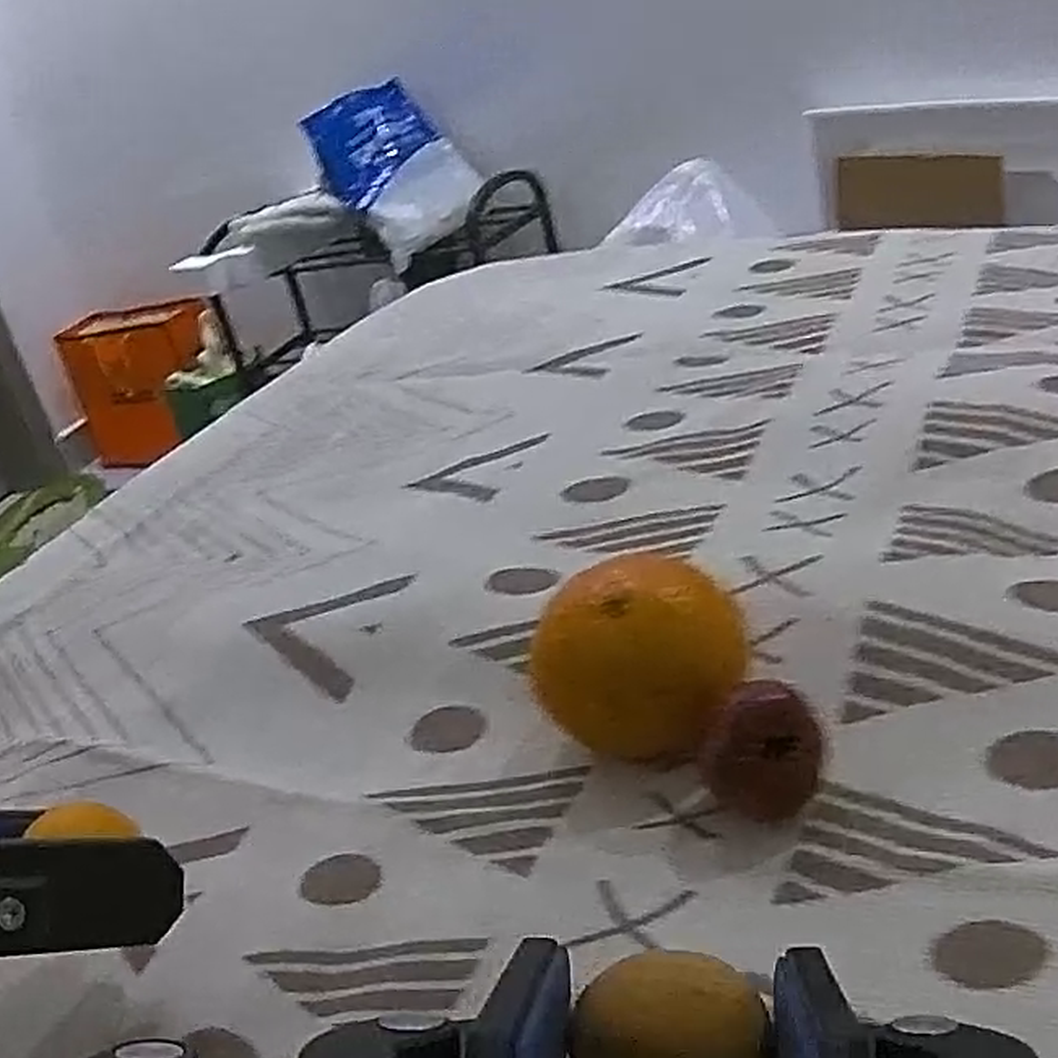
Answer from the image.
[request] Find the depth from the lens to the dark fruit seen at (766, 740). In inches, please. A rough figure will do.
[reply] Approximately 8 inches.
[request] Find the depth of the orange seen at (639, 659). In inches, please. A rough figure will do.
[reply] Approximately 9 inches.
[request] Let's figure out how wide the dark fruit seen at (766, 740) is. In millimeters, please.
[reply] Close to 21 millimeters.
